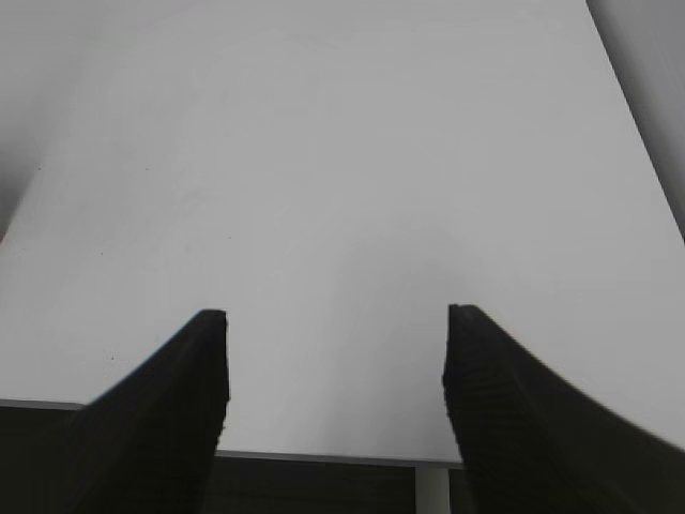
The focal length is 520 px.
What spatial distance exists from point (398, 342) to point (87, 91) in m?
0.395

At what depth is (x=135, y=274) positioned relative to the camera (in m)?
0.405

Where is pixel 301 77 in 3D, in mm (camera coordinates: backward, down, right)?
(-535, -162, -45)

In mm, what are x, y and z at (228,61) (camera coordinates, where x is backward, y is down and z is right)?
(-549, -183, -122)

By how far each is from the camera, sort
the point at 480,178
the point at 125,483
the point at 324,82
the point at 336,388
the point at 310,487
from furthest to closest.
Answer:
the point at 310,487, the point at 324,82, the point at 480,178, the point at 336,388, the point at 125,483

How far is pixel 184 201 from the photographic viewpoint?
1.462 ft

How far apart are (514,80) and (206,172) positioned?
1.038 ft

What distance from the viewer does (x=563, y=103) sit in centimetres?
51.2

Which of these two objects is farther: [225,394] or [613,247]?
[613,247]

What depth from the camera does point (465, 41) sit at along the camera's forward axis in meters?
0.568

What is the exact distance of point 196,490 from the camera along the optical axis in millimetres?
97

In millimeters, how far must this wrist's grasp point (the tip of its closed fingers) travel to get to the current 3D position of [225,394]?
27

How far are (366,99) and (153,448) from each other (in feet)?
1.554

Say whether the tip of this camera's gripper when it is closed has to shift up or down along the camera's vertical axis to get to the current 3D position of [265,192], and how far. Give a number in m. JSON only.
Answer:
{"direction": "up", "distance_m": 0.064}

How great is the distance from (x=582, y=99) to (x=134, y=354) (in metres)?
0.460

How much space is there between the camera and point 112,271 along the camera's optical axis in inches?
16.03

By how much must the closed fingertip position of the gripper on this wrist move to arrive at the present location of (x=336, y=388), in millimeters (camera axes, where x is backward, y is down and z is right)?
(-235, 76, -5)

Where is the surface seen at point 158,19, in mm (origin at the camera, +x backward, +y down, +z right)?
(-590, -243, -208)

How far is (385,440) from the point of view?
33.7cm

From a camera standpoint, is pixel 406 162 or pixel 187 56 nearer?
pixel 406 162

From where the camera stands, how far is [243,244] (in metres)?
0.421

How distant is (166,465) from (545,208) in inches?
16.24

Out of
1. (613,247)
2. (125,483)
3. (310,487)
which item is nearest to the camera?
(125,483)

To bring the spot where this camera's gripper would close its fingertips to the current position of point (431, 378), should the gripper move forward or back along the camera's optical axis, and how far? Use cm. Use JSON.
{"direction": "forward", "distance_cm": 23.8}

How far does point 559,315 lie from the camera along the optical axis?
0.385 m

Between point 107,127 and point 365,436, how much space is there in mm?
364
